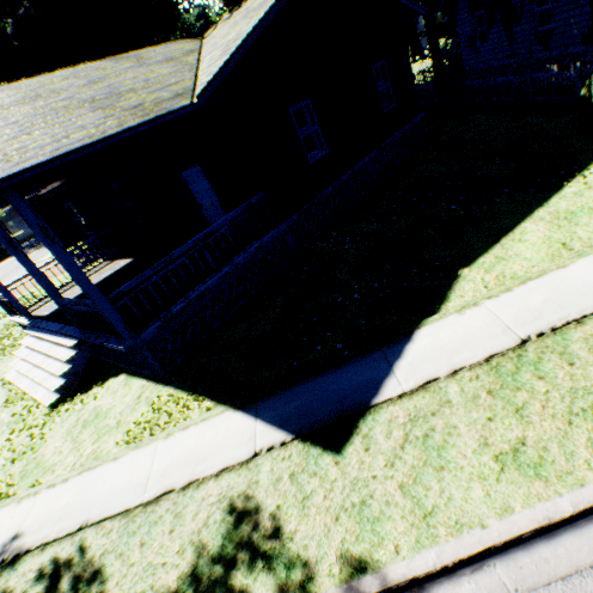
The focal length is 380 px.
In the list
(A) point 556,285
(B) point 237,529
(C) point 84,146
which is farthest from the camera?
(C) point 84,146

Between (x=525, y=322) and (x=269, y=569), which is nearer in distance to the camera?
(x=269, y=569)

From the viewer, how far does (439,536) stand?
11.2 feet

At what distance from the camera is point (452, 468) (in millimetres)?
3914

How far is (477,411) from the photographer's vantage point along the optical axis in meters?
4.34

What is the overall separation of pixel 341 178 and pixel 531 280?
7.79m

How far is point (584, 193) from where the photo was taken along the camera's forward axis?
25.0ft

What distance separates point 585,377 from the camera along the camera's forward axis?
410 centimetres

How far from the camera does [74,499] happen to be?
6.20m

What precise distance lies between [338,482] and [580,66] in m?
14.7

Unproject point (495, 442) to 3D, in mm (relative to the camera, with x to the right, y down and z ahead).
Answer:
(2172, 1595, 3931)

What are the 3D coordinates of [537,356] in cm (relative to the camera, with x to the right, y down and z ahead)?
(309, 77, 462)

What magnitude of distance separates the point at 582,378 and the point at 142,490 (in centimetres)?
605

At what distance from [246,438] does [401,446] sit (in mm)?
2366

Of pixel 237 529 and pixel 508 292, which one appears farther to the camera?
pixel 508 292

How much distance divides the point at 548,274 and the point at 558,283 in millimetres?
330

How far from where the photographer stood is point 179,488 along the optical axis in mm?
5412

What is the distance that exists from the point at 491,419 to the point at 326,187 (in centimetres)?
936

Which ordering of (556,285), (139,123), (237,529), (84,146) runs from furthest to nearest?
(139,123) > (84,146) > (556,285) > (237,529)

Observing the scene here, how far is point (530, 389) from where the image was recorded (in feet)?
14.1

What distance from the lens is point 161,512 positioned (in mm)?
5175

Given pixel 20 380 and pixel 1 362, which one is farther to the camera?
pixel 1 362

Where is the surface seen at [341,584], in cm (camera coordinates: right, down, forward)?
(43, 271, 347)
